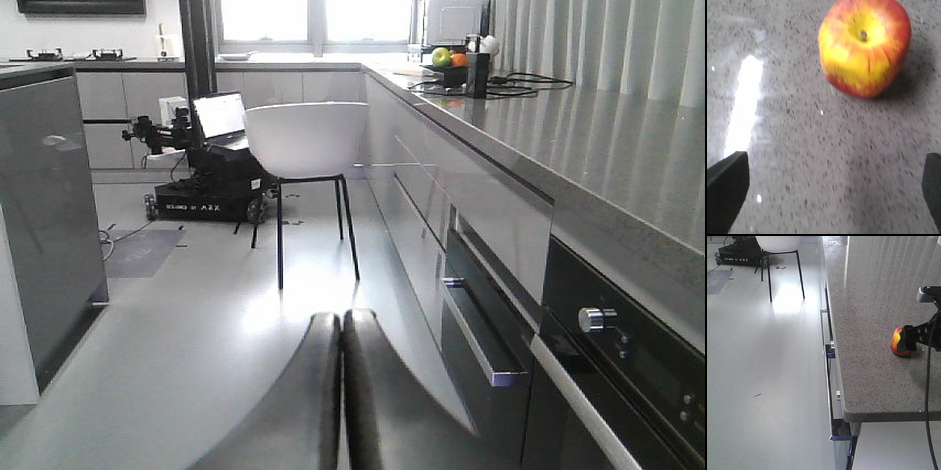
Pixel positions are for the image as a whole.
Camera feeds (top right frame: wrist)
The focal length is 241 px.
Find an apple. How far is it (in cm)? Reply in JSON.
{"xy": [866, 46], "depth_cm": 15.6}
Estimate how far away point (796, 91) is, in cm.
22.8
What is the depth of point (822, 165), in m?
0.206
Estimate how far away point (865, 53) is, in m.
0.153
